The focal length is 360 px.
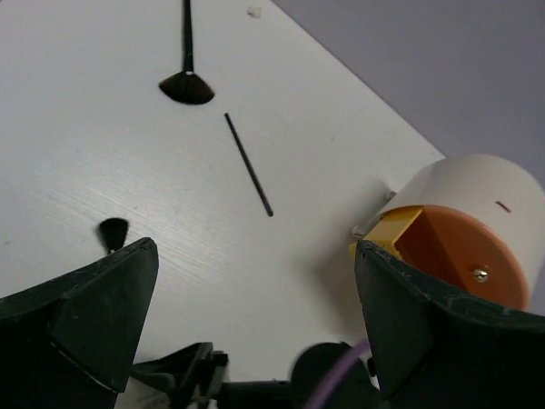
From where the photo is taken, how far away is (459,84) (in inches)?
26.87

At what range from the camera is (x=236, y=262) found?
528mm

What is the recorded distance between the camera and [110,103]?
1.551 feet

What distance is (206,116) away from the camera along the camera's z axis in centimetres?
54.5

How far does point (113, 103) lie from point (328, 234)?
1.298 ft

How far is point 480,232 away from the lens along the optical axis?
18.15 inches

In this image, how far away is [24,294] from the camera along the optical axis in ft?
0.284

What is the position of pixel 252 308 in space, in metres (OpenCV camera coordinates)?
(-0.030, 0.154, 0.528)

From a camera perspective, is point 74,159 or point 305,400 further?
point 74,159

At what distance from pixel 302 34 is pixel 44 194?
20.69 inches

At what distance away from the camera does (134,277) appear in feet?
0.408

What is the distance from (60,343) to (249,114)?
538 millimetres

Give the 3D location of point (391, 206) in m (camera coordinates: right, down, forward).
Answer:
(0.186, 0.004, 0.558)

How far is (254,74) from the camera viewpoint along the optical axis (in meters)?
0.607

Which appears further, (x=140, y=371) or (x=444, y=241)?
(x=444, y=241)

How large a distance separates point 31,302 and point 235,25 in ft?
2.027

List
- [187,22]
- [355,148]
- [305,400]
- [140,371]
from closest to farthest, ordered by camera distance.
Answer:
[305,400] < [140,371] < [187,22] < [355,148]

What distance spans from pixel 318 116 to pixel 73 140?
412 millimetres

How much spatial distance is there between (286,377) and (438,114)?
60.4 cm

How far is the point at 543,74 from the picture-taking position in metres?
0.609

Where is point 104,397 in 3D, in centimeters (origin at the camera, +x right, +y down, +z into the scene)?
(-4.9, 5.6, 10.2)

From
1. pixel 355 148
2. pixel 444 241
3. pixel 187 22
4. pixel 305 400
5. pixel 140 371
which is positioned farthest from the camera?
pixel 355 148

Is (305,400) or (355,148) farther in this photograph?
(355,148)
